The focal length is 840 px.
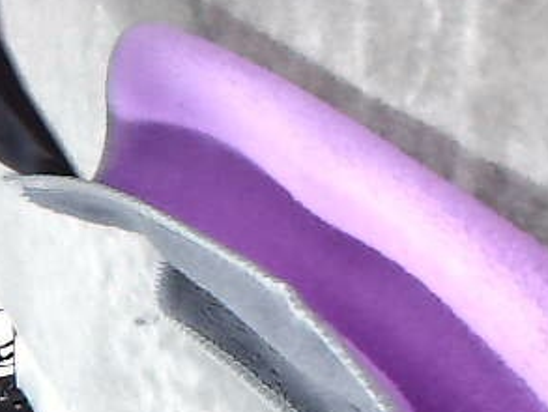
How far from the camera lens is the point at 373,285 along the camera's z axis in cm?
21.0

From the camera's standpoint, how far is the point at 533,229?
0.594 feet

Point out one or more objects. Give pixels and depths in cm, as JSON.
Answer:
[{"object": "cloth", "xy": [397, 311], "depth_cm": 20.1}]

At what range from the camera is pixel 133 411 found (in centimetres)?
43.9

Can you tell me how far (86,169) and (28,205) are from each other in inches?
4.76

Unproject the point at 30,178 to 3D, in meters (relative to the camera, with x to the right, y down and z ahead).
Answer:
(-0.081, -0.008, 0.303)

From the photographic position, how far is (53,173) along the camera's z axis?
1.026ft

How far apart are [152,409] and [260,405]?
119mm

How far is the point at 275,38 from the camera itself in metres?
0.268

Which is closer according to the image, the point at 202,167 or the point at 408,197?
the point at 408,197

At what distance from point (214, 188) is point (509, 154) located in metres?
0.109

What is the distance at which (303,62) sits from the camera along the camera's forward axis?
0.255 metres

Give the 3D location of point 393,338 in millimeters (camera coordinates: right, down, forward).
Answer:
(28, 31, 198)

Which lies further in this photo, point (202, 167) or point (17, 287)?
point (17, 287)

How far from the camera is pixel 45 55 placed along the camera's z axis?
471 mm

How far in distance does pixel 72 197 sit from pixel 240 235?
0.208 feet

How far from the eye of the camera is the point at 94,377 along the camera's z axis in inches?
19.23

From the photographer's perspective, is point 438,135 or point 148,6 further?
point 148,6
